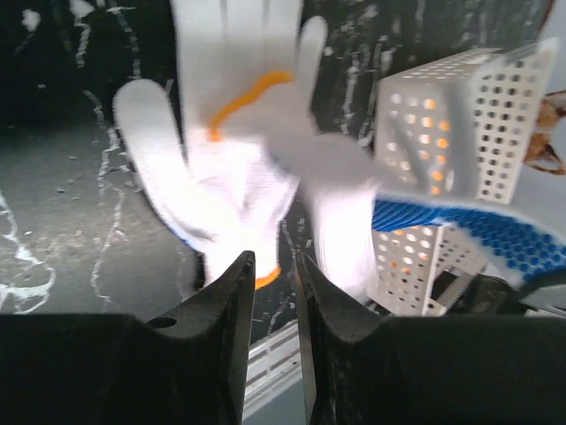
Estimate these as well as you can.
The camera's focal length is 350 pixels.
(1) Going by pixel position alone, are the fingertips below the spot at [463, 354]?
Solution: no
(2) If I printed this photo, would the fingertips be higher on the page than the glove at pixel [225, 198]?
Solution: no
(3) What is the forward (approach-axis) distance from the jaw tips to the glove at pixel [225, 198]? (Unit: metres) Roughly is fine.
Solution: 0.08 m
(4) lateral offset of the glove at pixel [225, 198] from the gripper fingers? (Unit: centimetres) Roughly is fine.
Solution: 3 cm to the left
